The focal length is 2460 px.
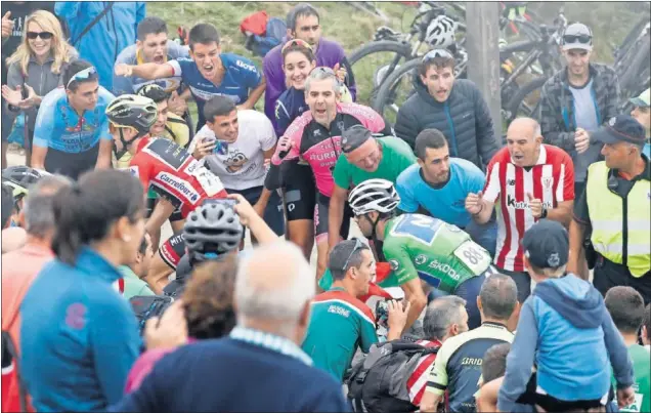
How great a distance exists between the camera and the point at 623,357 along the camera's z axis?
35.1 ft

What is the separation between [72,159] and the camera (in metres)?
19.7

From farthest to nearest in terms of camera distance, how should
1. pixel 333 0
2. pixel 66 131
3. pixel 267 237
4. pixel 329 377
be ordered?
pixel 333 0, pixel 66 131, pixel 267 237, pixel 329 377

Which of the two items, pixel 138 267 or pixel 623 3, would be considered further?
pixel 623 3

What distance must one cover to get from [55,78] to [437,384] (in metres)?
9.59

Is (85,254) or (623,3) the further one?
(623,3)

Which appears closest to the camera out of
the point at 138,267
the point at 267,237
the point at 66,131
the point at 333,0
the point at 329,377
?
the point at 329,377

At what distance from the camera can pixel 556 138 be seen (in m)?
20.2

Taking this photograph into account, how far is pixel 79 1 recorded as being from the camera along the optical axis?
23.6 meters

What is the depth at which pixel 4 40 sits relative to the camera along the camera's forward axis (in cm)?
2316

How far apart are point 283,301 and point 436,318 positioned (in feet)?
20.6

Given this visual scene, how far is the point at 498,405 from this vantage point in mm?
10539

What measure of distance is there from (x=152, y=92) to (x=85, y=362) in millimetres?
11667

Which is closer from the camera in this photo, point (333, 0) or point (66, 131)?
point (66, 131)

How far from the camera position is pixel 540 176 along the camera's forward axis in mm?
17562

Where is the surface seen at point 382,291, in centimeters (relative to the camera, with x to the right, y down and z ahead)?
(34, 51, 1486)

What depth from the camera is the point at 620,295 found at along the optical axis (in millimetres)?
12367

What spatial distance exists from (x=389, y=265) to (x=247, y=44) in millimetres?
9288

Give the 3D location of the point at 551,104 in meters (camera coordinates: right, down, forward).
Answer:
(1.89, -0.86, 20.58)

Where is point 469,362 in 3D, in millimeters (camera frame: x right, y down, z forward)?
(711, 769, 12148)

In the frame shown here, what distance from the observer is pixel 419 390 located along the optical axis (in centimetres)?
1280

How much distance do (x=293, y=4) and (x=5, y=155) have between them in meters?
7.60

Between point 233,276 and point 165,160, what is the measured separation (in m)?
9.60
